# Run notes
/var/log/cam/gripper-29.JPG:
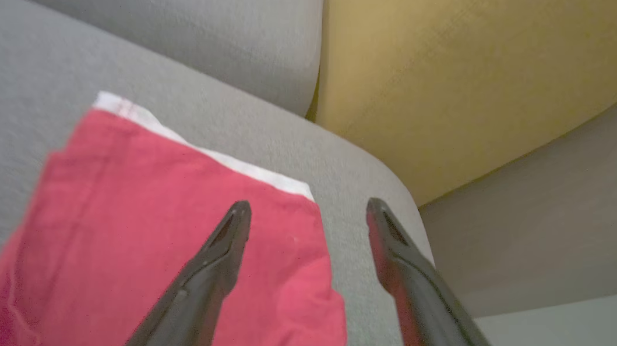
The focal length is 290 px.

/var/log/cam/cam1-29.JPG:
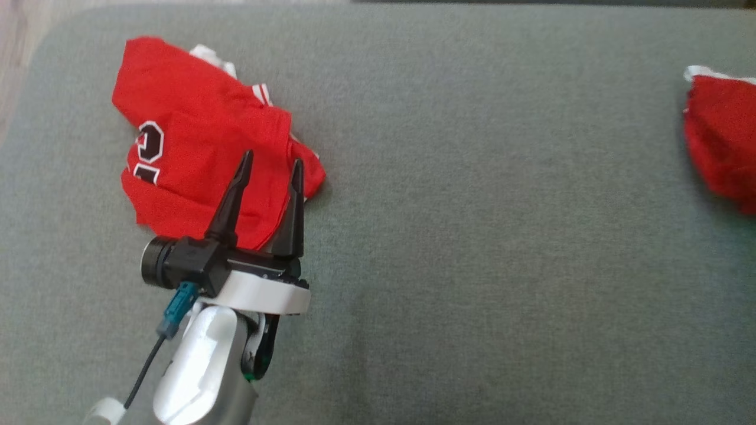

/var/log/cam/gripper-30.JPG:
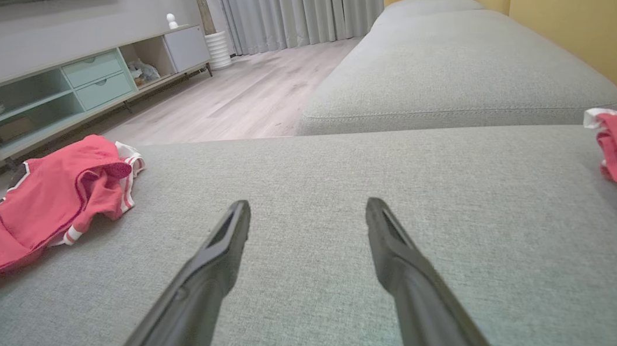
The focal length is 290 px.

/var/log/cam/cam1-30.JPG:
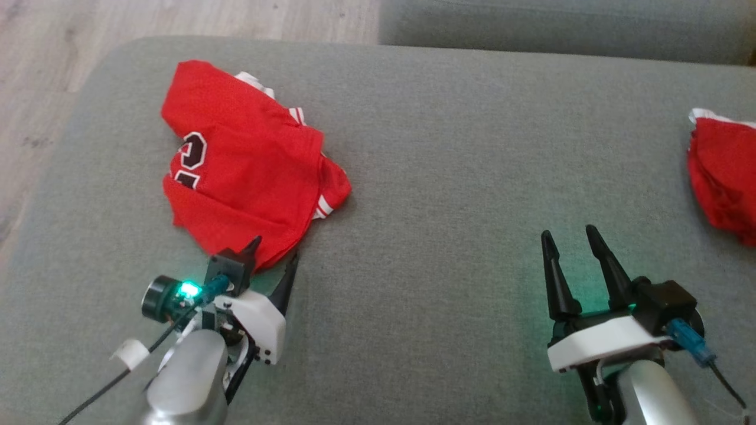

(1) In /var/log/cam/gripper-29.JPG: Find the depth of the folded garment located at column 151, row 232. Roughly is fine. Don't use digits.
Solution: One hundred fifty-one millimetres
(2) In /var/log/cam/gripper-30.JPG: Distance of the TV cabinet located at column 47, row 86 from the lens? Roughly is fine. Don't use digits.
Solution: One thousand seven hundred eighty-nine millimetres
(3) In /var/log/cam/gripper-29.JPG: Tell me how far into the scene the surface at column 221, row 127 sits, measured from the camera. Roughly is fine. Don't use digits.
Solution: Two hundred thirty-one millimetres
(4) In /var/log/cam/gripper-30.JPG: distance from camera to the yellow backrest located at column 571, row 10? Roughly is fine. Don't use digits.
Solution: Six hundred eighty-three millimetres
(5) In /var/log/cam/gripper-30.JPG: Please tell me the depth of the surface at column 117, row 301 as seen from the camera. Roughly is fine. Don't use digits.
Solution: One hundred eighty-six millimetres
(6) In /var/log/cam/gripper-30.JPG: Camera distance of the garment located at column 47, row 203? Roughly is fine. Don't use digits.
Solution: Two hundred eighty-two millimetres
